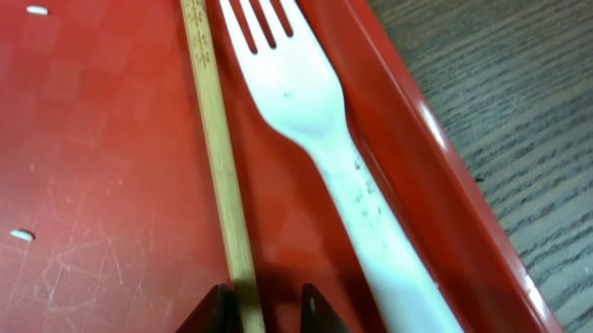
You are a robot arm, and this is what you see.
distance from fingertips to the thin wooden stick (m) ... 0.089
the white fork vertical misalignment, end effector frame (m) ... up by 0.056
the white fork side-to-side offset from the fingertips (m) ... right by 0.008
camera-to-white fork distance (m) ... 0.098
